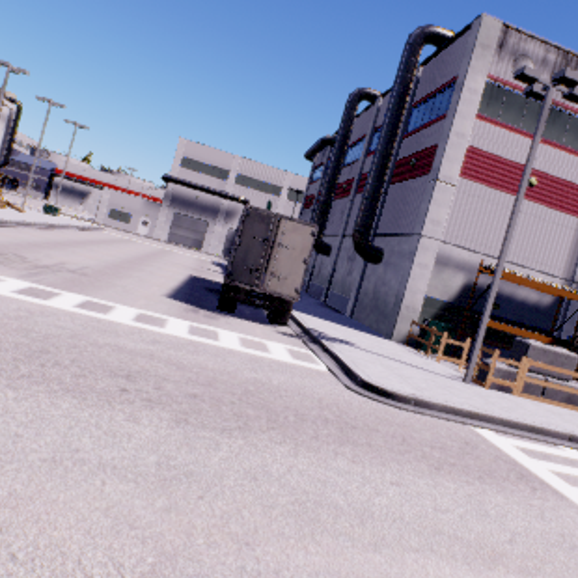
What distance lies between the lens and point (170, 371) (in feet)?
36.5

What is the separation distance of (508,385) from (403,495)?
1213 cm

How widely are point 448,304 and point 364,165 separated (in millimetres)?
17599

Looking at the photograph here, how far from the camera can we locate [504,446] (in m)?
12.0

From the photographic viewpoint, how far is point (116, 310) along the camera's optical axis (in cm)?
1648

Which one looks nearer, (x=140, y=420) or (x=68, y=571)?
(x=68, y=571)

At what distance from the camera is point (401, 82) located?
100ft

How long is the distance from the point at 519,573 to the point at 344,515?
1957mm

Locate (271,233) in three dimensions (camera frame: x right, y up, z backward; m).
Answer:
(-0.49, 1.88, -20.84)

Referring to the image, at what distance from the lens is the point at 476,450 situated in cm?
1106

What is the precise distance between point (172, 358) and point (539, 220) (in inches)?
818

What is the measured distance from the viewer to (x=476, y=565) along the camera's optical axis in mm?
6018

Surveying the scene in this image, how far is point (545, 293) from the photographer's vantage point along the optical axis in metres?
27.2

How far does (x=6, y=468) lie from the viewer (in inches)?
228

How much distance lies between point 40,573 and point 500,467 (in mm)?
8194

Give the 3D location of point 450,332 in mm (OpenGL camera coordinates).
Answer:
(7153, -1931, -25408)

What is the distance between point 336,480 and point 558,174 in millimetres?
23955

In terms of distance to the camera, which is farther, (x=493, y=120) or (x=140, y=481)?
(x=493, y=120)

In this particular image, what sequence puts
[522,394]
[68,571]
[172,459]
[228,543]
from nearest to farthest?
[68,571] < [228,543] < [172,459] < [522,394]

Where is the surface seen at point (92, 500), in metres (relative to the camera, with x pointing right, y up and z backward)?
(-1.72, -1.90, -5.55)

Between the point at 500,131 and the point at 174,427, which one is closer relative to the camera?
the point at 174,427

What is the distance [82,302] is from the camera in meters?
16.3

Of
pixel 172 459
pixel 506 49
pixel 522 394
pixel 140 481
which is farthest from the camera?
pixel 506 49
